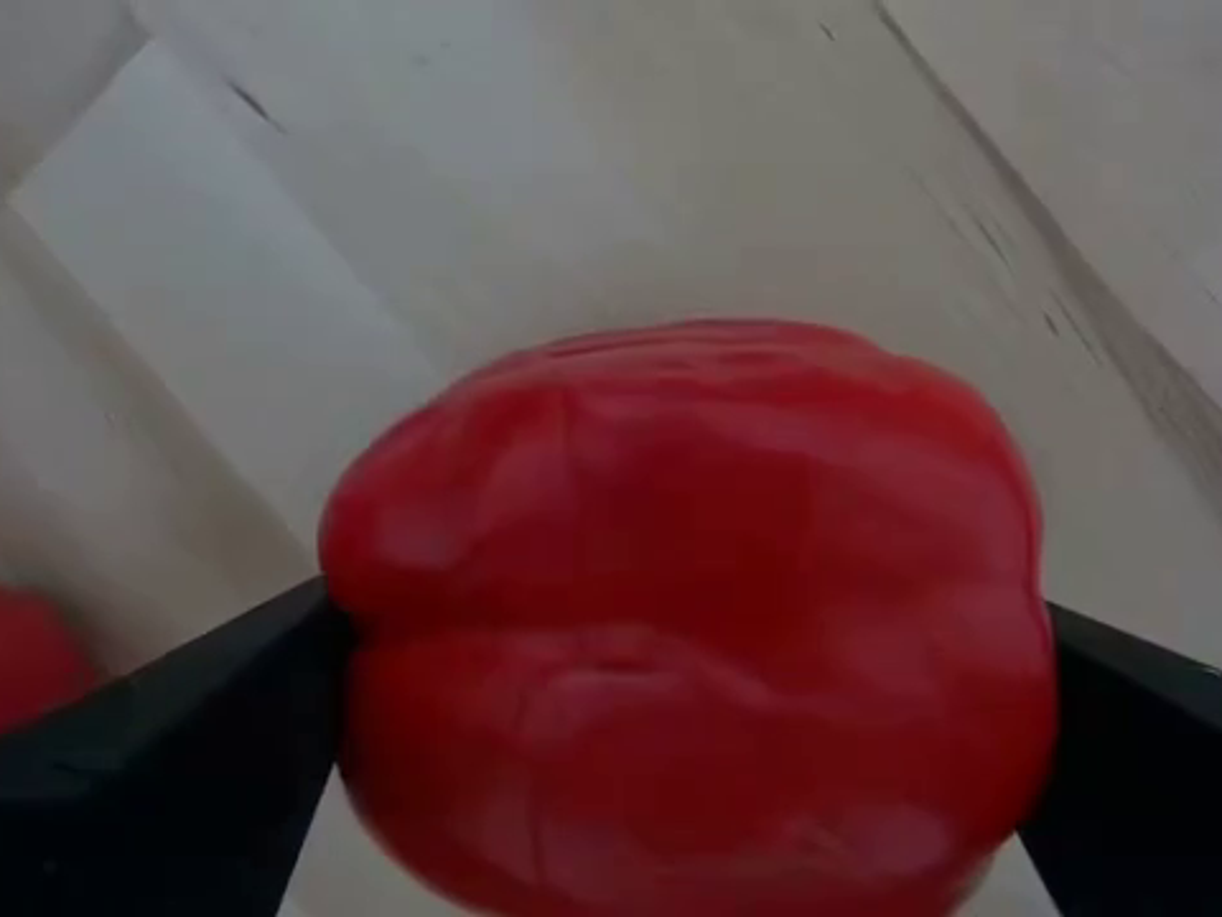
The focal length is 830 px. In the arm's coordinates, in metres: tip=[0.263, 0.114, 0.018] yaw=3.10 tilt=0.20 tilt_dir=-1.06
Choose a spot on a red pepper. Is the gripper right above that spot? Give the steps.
Red pepper: at (370, 638)
Going straight down, the gripper lands at: (656, 604)
Error right in the image ~ -0.030 m
Error up in the image ~ 0.004 m
Image right, in the arm's axes = (cos(yaw), sin(yaw)) = (cos(3.10), sin(3.10)) = (-0.999, 0.042)
Image up, in the arm's axes = (-sin(yaw), cos(yaw)) = (-0.042, -0.999)
Move = error right * image right + error up * image up = -0.030 * (-0.999, 0.042) + 0.004 * (-0.042, -0.999) = (0.030, -0.005) m
Target = tip + move = (0.263, 0.114) + (0.030, -0.005) = (0.293, 0.109) m
Distance to move = sqrt(0.030**2 + (-0.005)**2) = 0.030 m
Lined up (within 0.02 m)? 0.030 >= 0.02, so no
